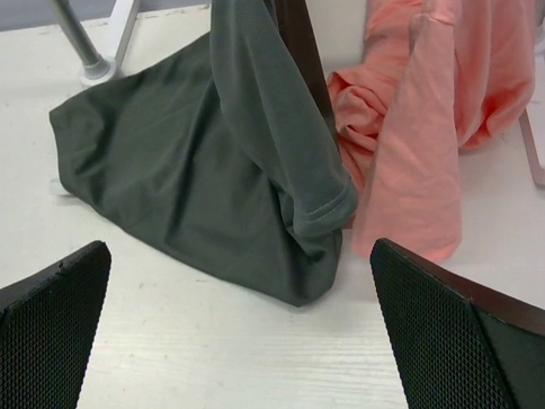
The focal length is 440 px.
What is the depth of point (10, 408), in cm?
8.8
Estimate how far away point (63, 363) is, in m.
0.113
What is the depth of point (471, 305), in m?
0.092
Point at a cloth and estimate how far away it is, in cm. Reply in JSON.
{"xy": [443, 80], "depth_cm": 24.3}
